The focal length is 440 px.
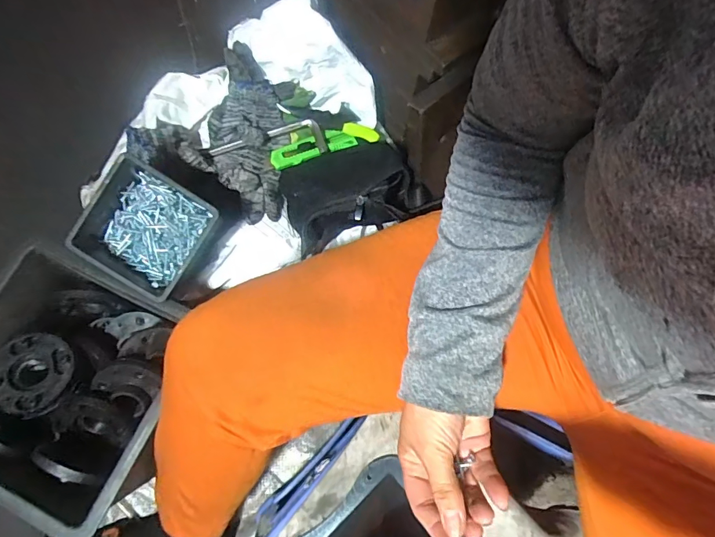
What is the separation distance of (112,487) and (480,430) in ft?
1.271

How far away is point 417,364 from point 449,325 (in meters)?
0.039

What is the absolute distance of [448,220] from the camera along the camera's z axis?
35.8 centimetres

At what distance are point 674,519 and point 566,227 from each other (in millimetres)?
266

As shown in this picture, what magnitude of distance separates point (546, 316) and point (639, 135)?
9.98 inches

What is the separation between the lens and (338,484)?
1.494 feet

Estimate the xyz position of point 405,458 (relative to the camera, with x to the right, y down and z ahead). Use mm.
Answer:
(38, 151, 352)

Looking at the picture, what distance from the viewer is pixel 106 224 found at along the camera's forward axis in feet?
1.797

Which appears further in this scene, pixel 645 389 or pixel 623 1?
pixel 645 389

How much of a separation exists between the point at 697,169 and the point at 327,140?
52.2cm

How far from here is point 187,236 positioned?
529 mm

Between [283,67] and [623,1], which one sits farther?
[283,67]

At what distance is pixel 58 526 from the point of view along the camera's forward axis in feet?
1.485

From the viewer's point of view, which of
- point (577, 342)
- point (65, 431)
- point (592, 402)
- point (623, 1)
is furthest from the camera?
point (65, 431)

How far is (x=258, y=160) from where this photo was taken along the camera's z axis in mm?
614

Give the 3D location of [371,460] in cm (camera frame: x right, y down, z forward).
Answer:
(1.4, 20.4, 46.8)

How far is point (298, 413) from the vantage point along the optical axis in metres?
0.380

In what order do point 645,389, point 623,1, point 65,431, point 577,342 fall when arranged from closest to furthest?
point 623,1 < point 645,389 < point 577,342 < point 65,431

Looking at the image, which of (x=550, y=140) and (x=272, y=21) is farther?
(x=272, y=21)

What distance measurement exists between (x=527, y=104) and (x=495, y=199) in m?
0.077

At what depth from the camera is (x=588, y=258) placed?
29.7 centimetres

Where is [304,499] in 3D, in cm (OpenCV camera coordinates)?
(-5.5, 23.8, 45.5)

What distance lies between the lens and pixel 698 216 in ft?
0.567
